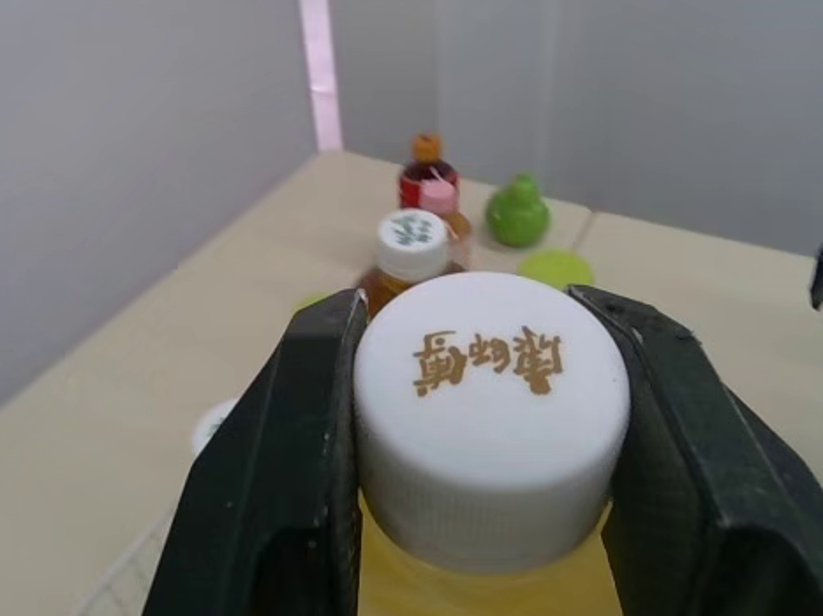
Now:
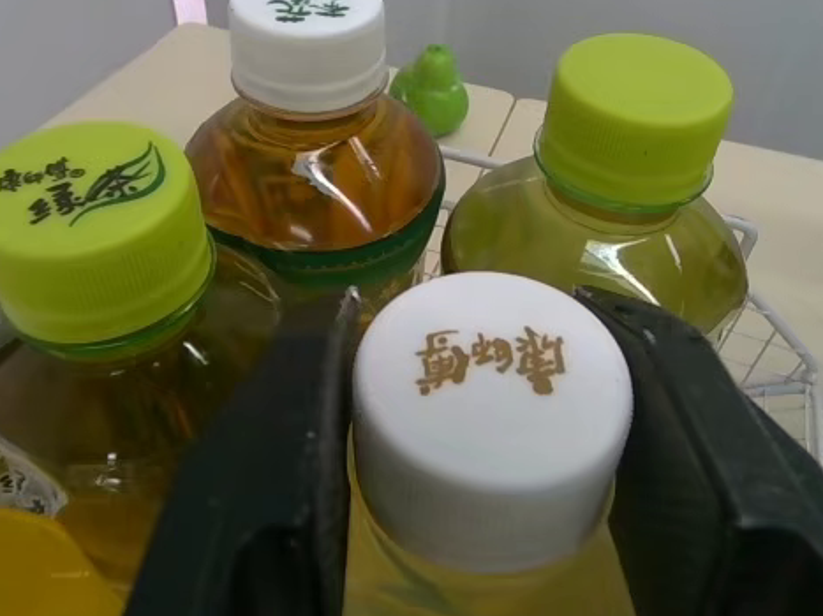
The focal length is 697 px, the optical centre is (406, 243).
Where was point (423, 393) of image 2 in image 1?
moved
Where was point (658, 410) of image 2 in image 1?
on the gripper
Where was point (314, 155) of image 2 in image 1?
hidden
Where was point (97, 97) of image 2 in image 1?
[263, 202]
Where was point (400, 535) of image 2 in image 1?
on the gripper
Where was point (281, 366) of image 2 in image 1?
on the gripper
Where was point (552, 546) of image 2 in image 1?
on the gripper
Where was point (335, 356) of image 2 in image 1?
on the gripper
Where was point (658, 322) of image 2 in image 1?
on the gripper
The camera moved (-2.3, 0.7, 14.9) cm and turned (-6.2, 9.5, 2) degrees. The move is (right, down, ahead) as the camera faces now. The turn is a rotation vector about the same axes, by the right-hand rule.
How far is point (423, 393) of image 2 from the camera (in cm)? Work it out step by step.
In image 1: it moved, so can't triangulate
Depth by eye ~ 7.4 cm
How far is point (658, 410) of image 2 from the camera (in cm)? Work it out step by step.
In image 1: it moves with the camera, so can't triangulate
Depth by eye ~ 6.9 cm
